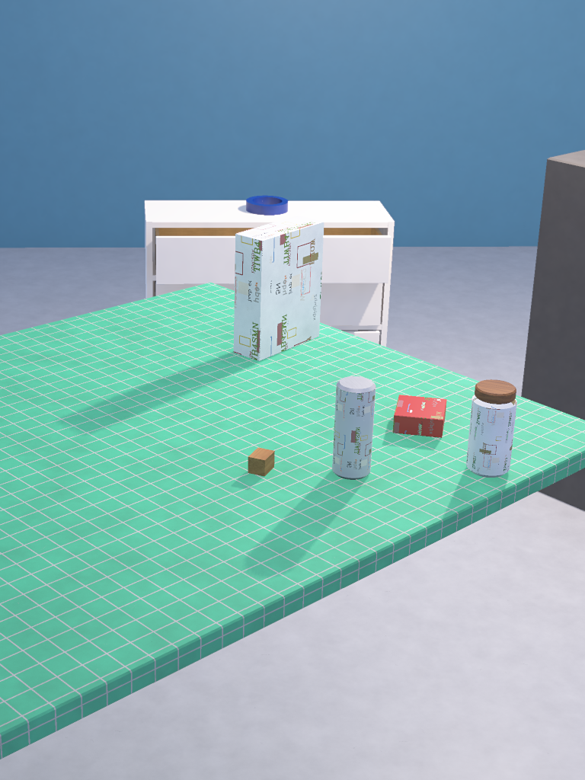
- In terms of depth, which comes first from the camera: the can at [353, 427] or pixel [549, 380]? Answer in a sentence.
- Between the can at [353, 427] and pixel [549, 380], the one closer to the camera is the can at [353, 427].
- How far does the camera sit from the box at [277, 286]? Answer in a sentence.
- Relative to the camera, the box at [277, 286] sits at a depth of 2.15 metres.
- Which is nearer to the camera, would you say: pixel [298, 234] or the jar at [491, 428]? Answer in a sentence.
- Measured from the camera, the closer of pixel [298, 234] and the jar at [491, 428] is the jar at [491, 428].
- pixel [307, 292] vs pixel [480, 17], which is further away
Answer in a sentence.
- Between pixel [307, 292] and pixel [480, 17], the more distant from the lens is pixel [480, 17].
